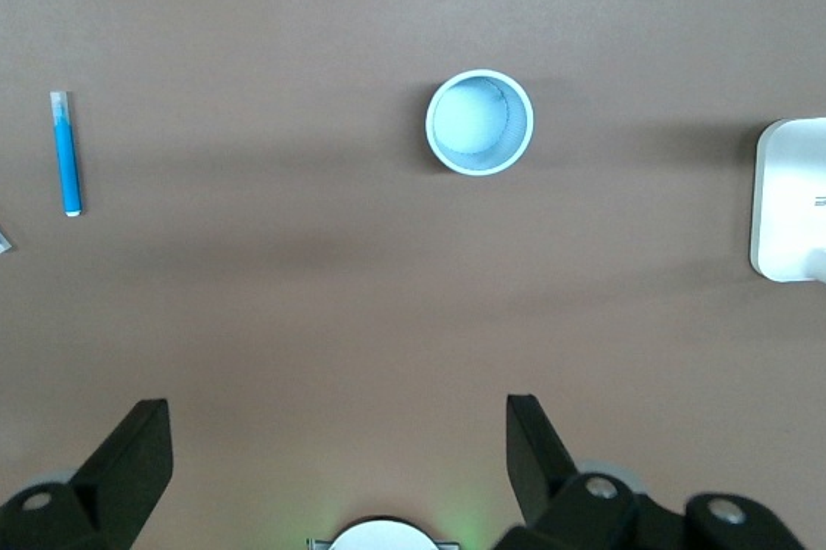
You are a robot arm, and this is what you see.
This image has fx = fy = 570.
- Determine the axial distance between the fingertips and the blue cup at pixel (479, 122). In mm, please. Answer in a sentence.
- For the fingertips to be even with the blue cup at pixel (479, 122), the arm must advance 420 millimeters.
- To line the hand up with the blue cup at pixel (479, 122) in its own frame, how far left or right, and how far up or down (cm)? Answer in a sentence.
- It's 11.7 centimeters right and 8.9 centimeters up in the gripper's frame.
